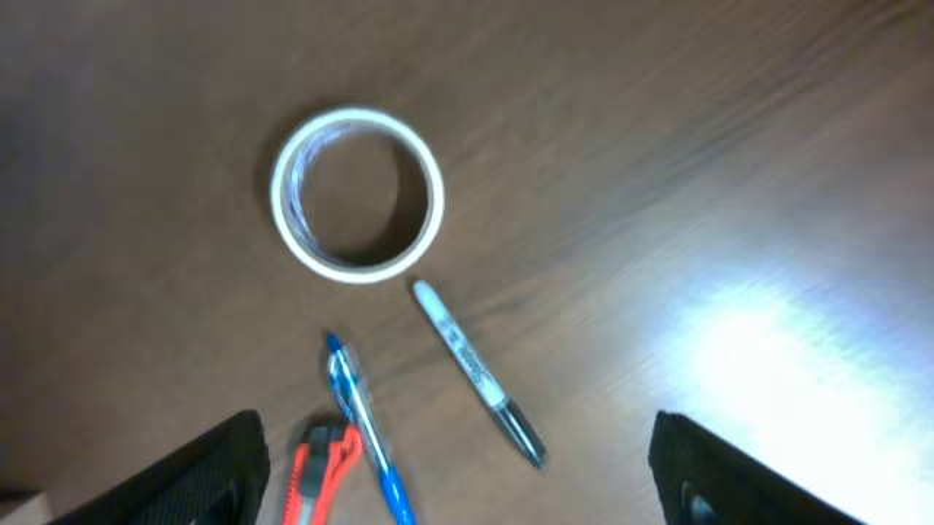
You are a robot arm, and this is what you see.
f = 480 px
tool-frame up/down offset to the white tape at column 345, row 121:
Up: 3cm
gripper lateral delta to the white tape at column 345, row 121:
Left: 6cm
the white tape at column 345, row 121 approach-axis distance ahead of gripper:
19cm
